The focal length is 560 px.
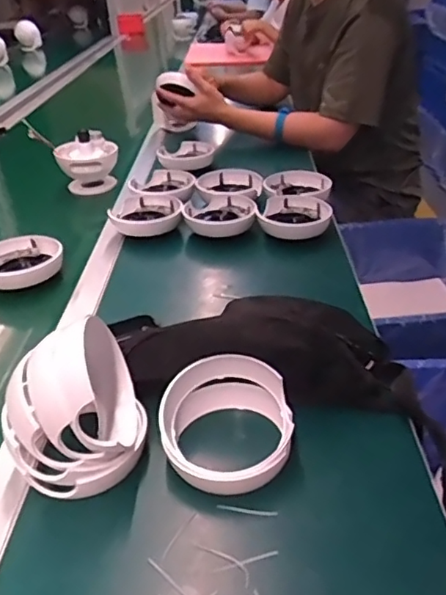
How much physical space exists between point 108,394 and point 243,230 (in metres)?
0.42

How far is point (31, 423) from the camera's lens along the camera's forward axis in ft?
1.45

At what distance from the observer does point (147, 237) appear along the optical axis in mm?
896

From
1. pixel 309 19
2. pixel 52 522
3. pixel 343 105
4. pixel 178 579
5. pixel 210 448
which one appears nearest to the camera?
pixel 178 579

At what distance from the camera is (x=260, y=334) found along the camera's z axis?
0.53 m

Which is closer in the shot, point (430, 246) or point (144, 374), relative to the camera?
point (144, 374)

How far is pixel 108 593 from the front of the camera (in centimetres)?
41.2

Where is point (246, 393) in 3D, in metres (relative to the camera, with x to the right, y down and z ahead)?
(0.023, 0.094, 0.546)

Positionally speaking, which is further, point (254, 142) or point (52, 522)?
point (254, 142)

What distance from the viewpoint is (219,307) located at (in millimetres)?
723

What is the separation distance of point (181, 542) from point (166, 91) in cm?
109.4

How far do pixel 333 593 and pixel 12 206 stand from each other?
1.54 m

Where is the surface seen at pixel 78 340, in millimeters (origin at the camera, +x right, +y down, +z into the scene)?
(-114, 34, 448)

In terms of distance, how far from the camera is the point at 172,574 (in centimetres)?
42.0

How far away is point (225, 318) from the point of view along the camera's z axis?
533 mm

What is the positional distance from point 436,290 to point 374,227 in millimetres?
271

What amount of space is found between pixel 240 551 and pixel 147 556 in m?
0.07

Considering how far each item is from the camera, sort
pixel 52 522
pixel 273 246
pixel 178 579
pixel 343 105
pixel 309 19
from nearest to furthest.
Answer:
pixel 178 579, pixel 52 522, pixel 273 246, pixel 343 105, pixel 309 19

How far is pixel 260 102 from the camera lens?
1623 millimetres

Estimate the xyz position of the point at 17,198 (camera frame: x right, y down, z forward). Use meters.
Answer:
(-0.605, -0.293, 1.668)

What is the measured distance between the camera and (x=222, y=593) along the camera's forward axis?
40.1cm

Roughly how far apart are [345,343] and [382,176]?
0.93m

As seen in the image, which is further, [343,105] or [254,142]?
[254,142]
